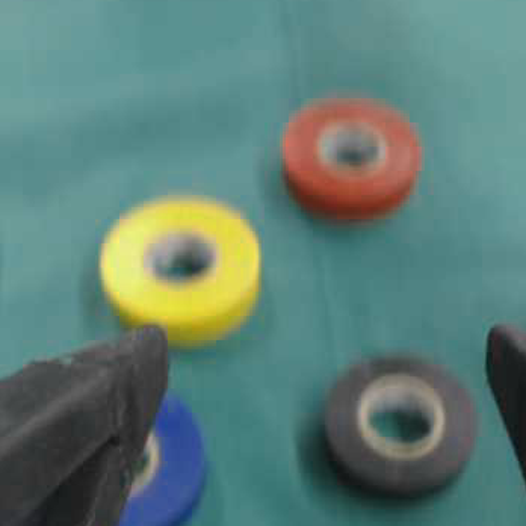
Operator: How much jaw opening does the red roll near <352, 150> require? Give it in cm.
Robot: about 7.3 cm
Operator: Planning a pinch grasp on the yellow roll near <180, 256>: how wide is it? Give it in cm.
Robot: about 7.5 cm
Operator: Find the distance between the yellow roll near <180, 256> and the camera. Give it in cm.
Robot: about 47.7 cm
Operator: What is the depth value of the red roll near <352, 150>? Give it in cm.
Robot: about 52.0 cm
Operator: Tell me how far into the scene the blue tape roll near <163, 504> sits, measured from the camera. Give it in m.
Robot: about 0.384 m
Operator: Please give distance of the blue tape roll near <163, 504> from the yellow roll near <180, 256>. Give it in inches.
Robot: about 5.5 in
